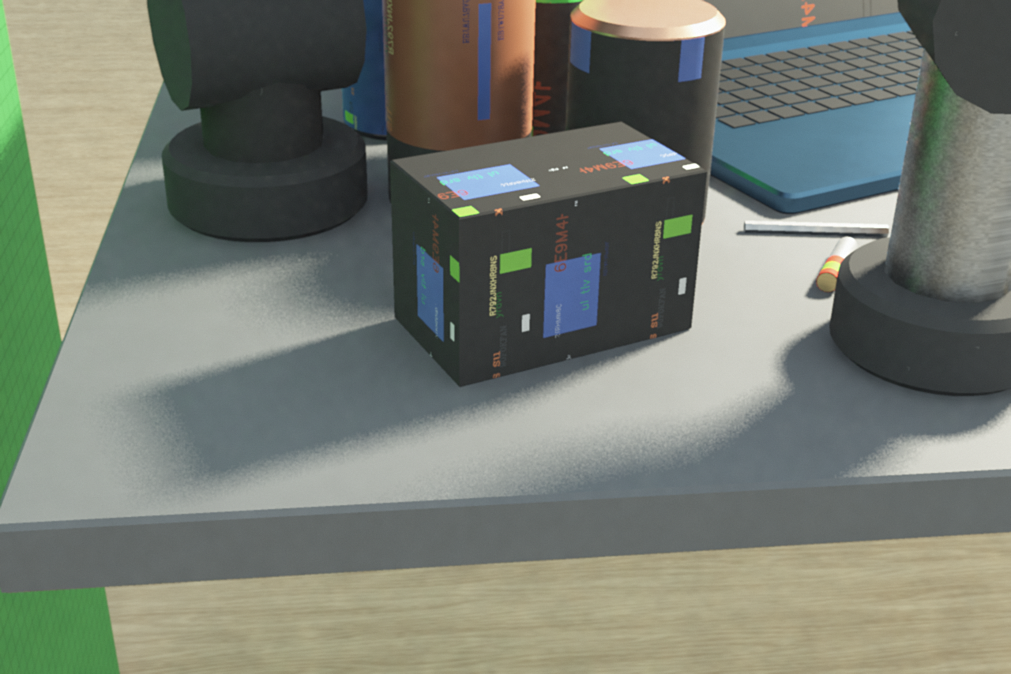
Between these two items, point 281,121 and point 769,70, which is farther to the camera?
point 769,70

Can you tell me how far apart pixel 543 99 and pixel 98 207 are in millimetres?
2210

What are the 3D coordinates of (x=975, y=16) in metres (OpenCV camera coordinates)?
(0.164, -0.112, 0.444)

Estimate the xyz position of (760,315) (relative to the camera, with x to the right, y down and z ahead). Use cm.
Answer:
(11.5, -1.0, 57.2)

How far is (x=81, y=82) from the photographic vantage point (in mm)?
3455

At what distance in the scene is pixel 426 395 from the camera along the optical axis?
0.51m

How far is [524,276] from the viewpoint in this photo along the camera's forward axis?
0.50 metres

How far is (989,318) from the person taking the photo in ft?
1.63

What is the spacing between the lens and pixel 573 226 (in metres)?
0.50

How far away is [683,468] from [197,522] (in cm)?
17.4

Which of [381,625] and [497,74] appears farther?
[381,625]

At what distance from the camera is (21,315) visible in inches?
42.78

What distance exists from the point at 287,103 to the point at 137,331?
142mm

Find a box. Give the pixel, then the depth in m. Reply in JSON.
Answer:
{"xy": [544, 248], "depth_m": 0.501}

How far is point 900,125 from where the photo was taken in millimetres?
763

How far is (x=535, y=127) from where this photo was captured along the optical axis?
71.0 cm

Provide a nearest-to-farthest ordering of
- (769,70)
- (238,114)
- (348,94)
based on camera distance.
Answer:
(238,114) → (348,94) → (769,70)

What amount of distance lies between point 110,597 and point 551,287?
128.3cm
